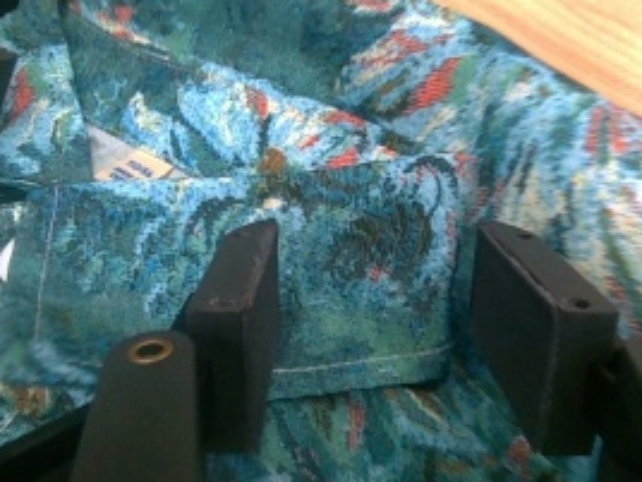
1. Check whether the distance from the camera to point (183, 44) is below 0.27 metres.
yes
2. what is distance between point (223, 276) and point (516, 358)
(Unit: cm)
~4.7 centimetres
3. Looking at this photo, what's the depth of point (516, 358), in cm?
~8.0 centimetres
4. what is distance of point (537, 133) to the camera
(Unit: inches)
~4.7 inches
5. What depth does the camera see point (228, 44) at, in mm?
~149 millimetres
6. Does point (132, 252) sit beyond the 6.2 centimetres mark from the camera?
yes
